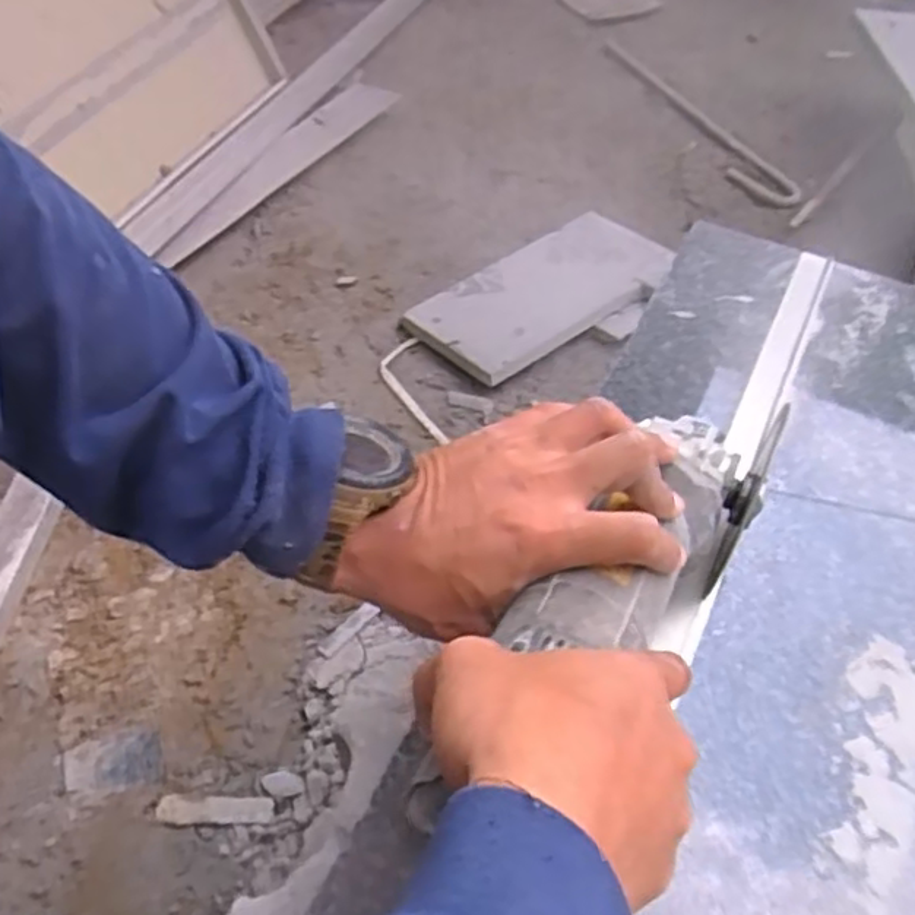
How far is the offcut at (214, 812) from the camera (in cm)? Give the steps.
Endpoints: (154, 810), (274, 810)
Actual span ≈ 8.2 cm
Apparent span = 274 − 154 = 120 px
Focal length ≈ 870 px
Distance = focal length × actual span / apparent span = 870 × 8.2 / 120 = 59.4 cm
